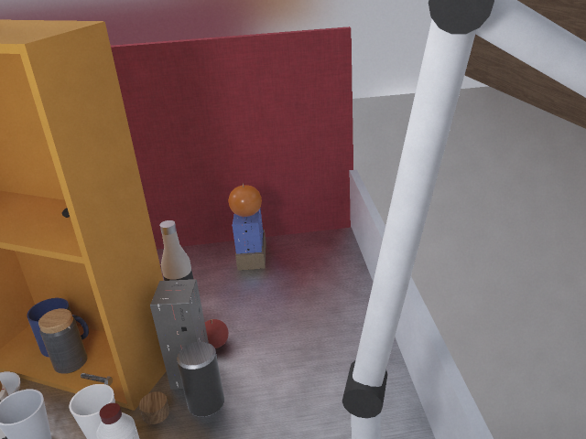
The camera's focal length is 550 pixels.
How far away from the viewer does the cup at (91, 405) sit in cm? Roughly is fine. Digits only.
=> 95
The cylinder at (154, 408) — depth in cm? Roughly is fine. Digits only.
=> 97
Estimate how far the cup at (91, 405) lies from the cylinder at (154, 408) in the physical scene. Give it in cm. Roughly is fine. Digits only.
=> 10
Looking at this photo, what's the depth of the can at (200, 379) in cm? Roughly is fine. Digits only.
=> 93
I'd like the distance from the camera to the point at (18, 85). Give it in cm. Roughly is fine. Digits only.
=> 94
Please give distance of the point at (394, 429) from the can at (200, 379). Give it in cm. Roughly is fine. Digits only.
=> 34
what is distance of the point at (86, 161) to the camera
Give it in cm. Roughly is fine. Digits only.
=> 82
